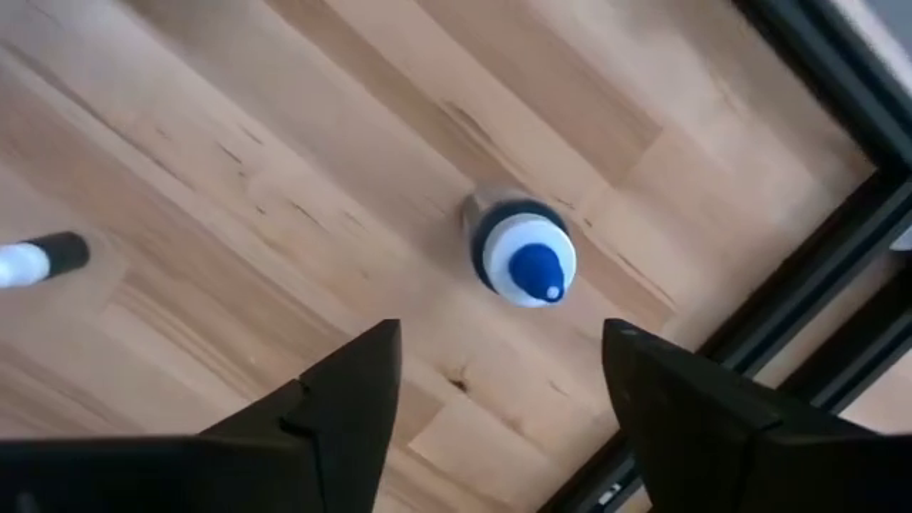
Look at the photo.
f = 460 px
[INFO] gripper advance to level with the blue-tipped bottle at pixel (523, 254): 3.0 cm.
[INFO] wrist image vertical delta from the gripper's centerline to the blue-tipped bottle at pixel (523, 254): Up: 1.0 cm.
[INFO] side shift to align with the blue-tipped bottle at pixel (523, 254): Right: 0.7 cm.
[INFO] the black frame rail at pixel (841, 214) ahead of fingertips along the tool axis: 12.8 cm.
